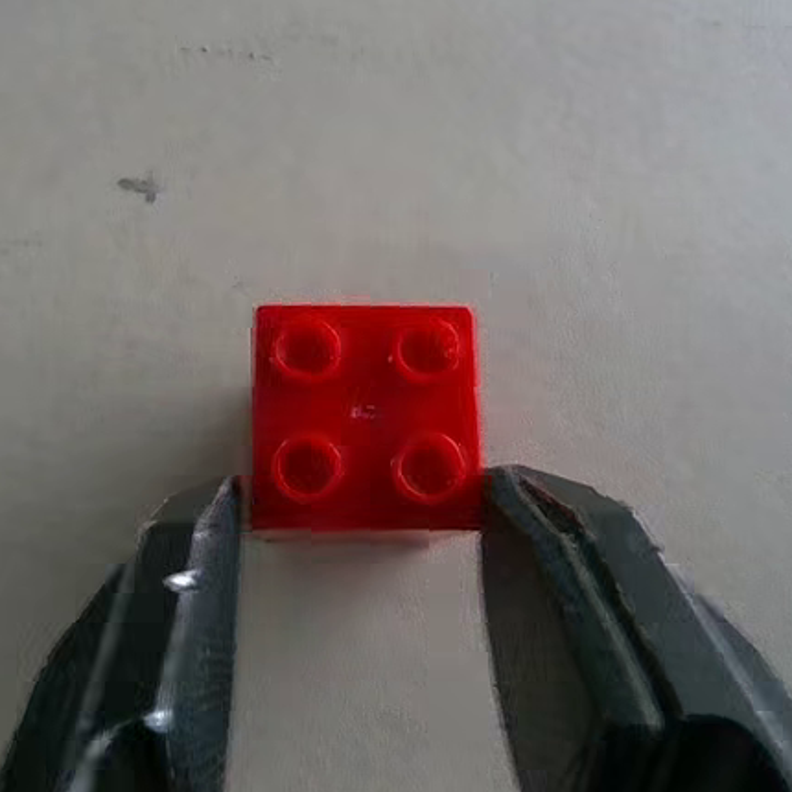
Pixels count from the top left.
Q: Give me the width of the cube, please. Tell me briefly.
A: About 3.0 cm, judging by the image.
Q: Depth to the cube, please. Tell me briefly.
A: It's roughly 9.7 cm from the lens.
